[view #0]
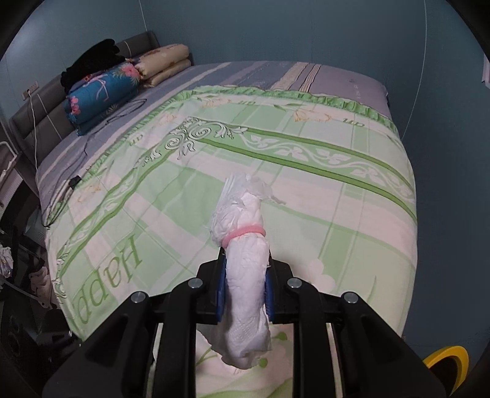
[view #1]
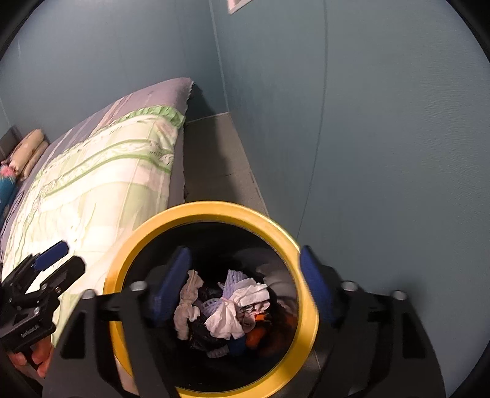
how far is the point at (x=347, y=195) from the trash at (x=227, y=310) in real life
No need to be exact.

Around 26 centimeters, point to point.

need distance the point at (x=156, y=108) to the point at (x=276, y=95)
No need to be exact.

Roughly 59 centimeters.

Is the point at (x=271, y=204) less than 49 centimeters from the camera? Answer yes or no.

No

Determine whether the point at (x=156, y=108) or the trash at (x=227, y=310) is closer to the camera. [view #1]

That would be the trash at (x=227, y=310).

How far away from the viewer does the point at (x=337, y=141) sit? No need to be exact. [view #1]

Its depth is about 22 centimeters.

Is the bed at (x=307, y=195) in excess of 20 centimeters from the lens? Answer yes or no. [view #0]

Yes

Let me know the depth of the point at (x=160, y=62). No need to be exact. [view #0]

Approximately 119 centimeters.

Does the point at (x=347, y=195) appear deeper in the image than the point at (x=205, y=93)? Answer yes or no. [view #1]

No

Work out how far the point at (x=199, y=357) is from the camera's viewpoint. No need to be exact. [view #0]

Roughly 18 centimeters from the viewpoint.

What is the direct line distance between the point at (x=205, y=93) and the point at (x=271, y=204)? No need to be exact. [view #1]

127 centimeters or so.

